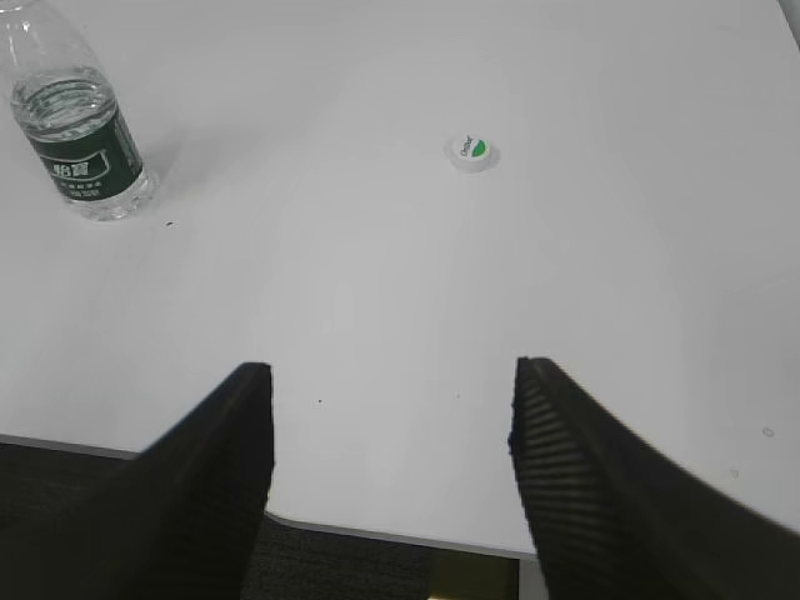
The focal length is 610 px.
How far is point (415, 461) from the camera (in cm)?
34.9
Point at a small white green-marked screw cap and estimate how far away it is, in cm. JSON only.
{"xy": [468, 150], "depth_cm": 48.1}
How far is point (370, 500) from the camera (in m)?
0.336
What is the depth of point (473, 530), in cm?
32.9
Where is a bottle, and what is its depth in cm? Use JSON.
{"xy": [56, 88], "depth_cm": 35.6}
